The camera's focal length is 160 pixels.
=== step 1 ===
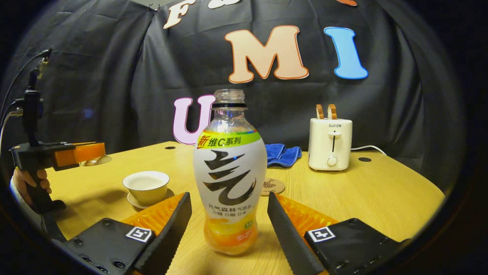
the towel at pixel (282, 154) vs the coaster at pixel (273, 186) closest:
the coaster
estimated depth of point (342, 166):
402 millimetres
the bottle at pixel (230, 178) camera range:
112 millimetres
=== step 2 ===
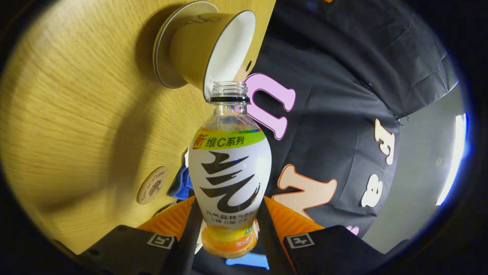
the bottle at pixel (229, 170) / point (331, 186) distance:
800 millimetres
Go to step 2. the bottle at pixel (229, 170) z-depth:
90 millimetres
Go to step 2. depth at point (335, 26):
570 millimetres
